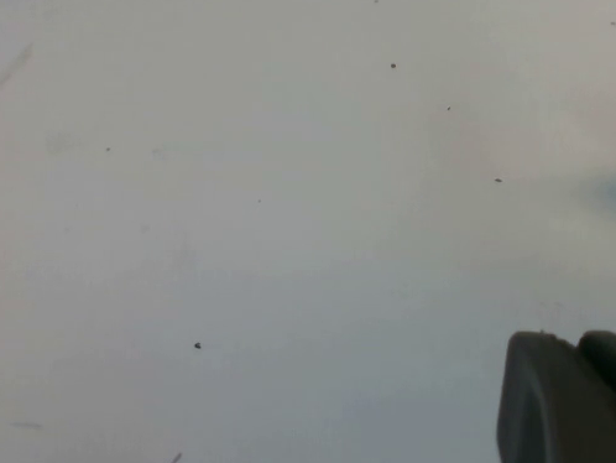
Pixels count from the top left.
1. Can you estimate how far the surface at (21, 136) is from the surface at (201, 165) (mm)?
Measured in 3D, the distance from the surface at (201, 165) to the surface at (21, 136) is 85 mm.
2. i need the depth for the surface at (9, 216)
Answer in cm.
From the viewpoint of this photo, the surface at (9, 216) is 29.2 cm away.
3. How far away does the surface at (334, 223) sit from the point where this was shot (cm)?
Seen from the camera, the surface at (334, 223) lies at a depth of 27.5 cm.
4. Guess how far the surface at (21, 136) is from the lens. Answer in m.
The distance between the lens and the surface at (21, 136) is 0.323 m.
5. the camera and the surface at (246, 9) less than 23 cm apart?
nope
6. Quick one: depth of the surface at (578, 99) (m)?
The surface at (578, 99) appears at a camera distance of 0.311 m.
